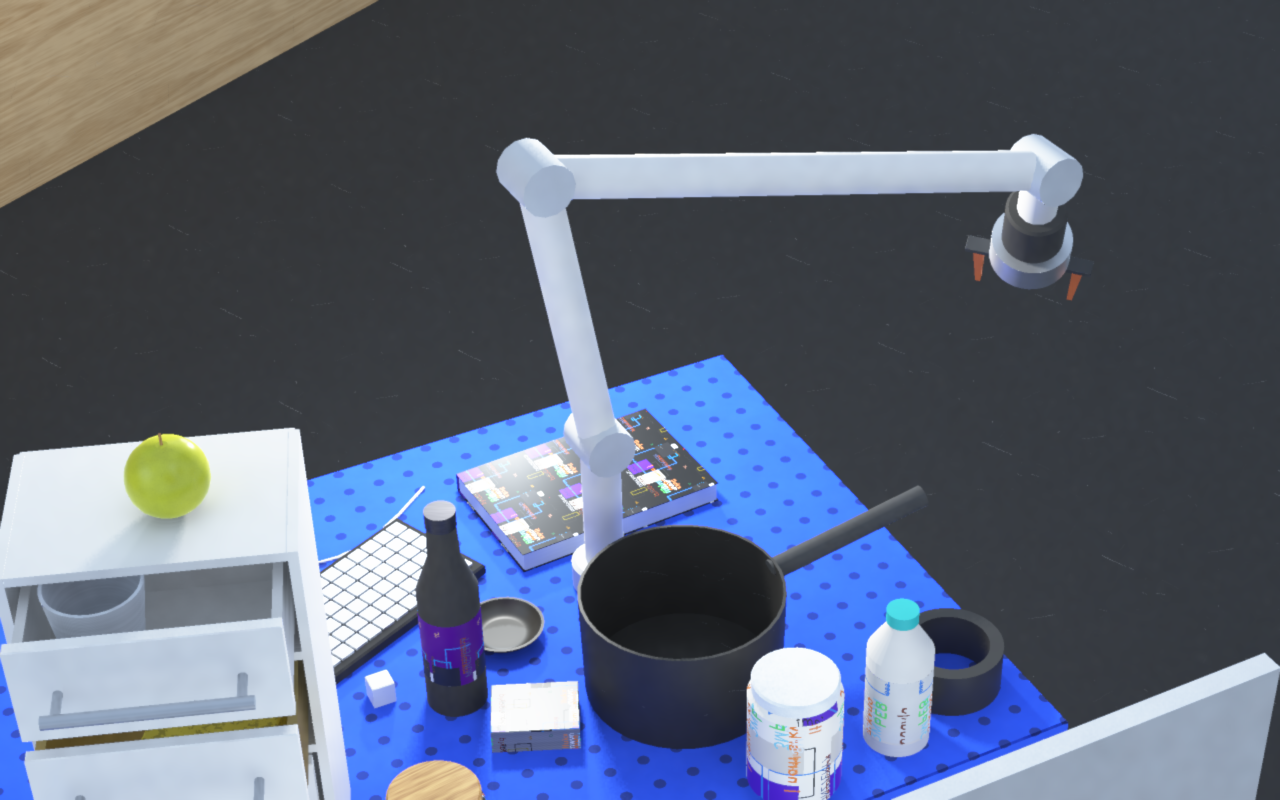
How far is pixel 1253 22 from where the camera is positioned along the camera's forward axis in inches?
194.23

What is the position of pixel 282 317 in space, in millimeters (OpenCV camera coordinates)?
(-655, -151, 4056)

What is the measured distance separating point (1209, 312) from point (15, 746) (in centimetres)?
252.4

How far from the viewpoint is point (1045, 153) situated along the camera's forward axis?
2.144 metres

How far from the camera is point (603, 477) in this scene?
2196mm

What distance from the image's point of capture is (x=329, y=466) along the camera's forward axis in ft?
12.088

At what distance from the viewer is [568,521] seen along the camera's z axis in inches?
92.41

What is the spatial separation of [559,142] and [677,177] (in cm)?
257.8

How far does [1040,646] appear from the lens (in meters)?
3.281

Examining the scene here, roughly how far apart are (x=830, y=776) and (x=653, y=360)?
1943 mm

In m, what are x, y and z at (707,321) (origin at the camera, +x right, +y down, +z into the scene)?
(0.122, -0.142, 4.010)

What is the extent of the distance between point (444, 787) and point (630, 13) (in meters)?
3.407

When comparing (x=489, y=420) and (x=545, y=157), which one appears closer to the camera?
(x=545, y=157)

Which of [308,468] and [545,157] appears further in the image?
[308,468]

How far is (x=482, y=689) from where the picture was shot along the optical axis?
2.145m

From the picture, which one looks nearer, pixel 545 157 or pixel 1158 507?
pixel 545 157

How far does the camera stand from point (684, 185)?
2.022 m
